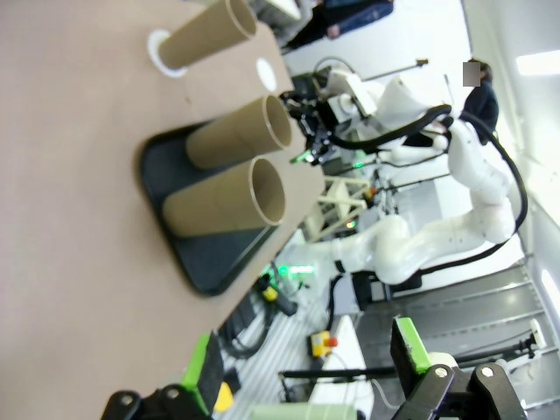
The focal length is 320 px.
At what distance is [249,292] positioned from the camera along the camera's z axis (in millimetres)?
825

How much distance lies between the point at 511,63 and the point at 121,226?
405.7 cm

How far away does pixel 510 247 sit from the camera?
117.67 inches

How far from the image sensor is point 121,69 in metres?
0.392

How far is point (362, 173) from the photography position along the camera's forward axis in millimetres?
2361

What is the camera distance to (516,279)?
343.1 centimetres

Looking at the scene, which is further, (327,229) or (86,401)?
(327,229)

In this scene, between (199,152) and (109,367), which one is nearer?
(109,367)

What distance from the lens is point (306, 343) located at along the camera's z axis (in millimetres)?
1071

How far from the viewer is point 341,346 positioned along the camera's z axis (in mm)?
1190

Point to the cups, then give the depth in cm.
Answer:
(222,197), 36.9 cm

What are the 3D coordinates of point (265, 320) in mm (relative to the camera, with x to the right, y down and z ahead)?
(-43, 295, 867)

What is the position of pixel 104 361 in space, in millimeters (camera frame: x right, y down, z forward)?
(-201, 166, 299)

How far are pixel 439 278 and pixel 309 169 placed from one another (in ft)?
10.234

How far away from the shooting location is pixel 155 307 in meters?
0.385

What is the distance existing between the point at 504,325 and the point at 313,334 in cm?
312.3

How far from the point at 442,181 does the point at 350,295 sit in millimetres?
1285

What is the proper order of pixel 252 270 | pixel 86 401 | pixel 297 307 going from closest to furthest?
pixel 86 401 → pixel 252 270 → pixel 297 307
